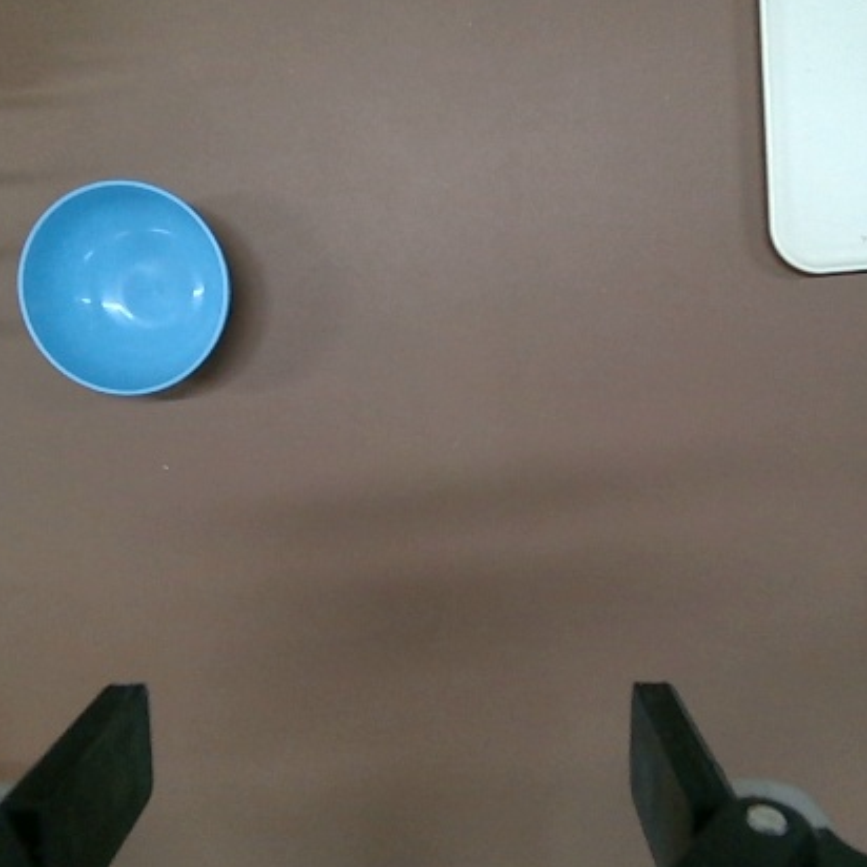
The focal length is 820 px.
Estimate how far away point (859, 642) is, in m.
0.575
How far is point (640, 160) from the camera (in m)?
0.544
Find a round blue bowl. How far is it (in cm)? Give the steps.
Pixel: (123, 276)
Edges: (124, 182), (124, 394)
Apparent size = 394 − 182 = 212 px
Real size ≈ 13.5 cm
Distance from the camera = focal length × real size / apparent size = 820 × 13.5 / 212 = 52.2 cm
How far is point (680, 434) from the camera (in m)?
0.562
